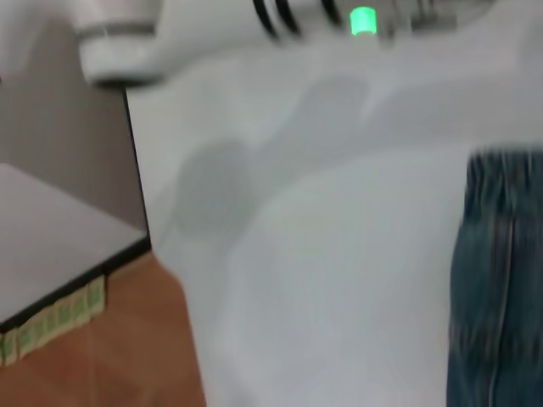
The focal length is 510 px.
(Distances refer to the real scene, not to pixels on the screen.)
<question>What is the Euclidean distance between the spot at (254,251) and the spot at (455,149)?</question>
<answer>6.6 inches.</answer>
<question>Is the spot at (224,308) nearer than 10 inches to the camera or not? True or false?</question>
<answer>False.</answer>
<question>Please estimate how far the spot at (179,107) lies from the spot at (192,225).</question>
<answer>5.6 inches.</answer>
